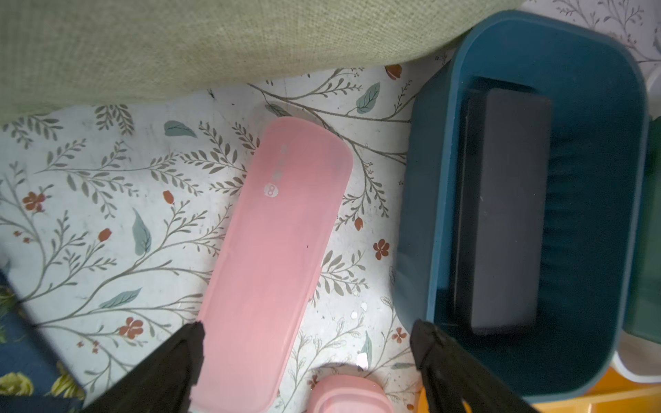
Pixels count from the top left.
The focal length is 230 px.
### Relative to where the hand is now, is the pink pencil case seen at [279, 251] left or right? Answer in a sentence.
Aligning the TCP with the pink pencil case requires a shift to the left.

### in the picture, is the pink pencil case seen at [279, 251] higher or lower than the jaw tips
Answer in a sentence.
In the picture, the pink pencil case seen at [279, 251] appears higher than the jaw tips.

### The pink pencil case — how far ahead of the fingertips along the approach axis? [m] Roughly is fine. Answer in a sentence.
Measured along the approach axis, the fingertips are short of the pink pencil case by 0.09 metres.

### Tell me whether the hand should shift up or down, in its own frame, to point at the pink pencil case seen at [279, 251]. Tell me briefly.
The gripper should go down.

